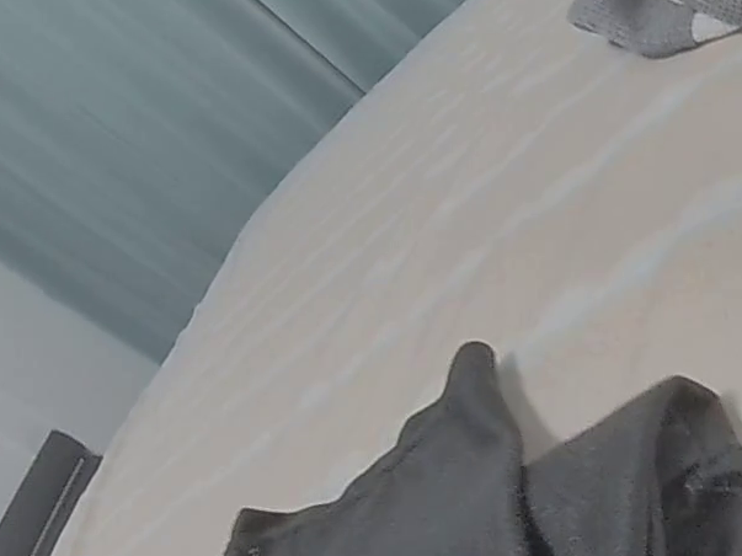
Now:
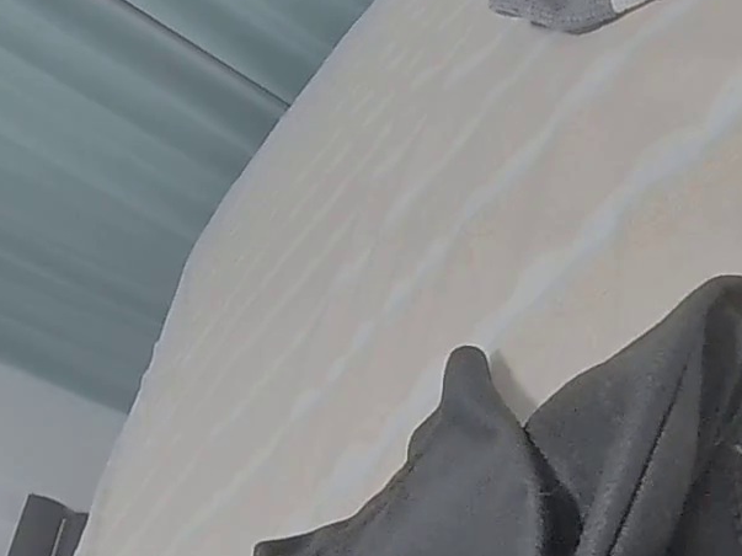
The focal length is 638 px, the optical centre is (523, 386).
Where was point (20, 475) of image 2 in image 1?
[47, 408]
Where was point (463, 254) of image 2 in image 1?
[496, 269]
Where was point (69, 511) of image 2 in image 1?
[87, 452]
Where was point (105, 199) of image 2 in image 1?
[173, 155]
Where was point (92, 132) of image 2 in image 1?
[171, 87]
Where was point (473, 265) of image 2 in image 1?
[504, 282]
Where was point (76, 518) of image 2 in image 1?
[92, 461]
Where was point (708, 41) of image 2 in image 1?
out of view
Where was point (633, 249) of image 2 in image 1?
[669, 294]
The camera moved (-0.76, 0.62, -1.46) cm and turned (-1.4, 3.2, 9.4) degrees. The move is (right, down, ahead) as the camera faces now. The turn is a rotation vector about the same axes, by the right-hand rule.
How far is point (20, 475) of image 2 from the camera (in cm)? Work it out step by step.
Match in image 1: (47, 408)
Lens distortion: too large to triangulate
Depth by eye ≈ 199.1 cm
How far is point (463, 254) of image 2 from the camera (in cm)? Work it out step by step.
Match in image 1: (496, 269)
Lens distortion: small
With the camera's turn undone = (496, 269) rotated by (1.4, -3.2, -9.4) degrees = (440, 261)
Disparity in x = 440 - 463 = -23 px
Pixels from centre = 440 - 523 = -83 px
Depth = (focal length × move right - pixels from centre × move ahead) / disparity = (638 × (-0.76) - (-83) × (-1.46)) / (-23) = (-484.88 - 121.18) / (-23) = -606.06 / (-23) = 26.4 cm
